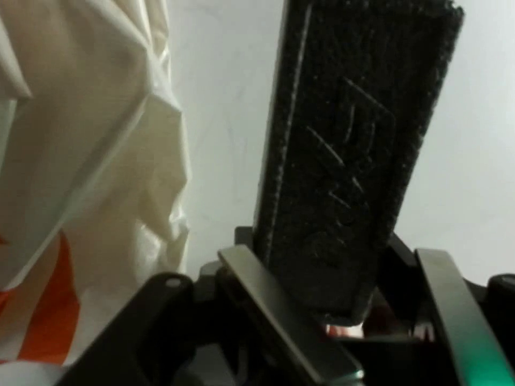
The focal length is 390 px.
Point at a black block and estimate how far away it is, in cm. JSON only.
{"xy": [352, 133], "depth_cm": 13.3}
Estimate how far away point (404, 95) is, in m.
0.127
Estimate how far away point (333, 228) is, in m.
0.150
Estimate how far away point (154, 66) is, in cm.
18.7
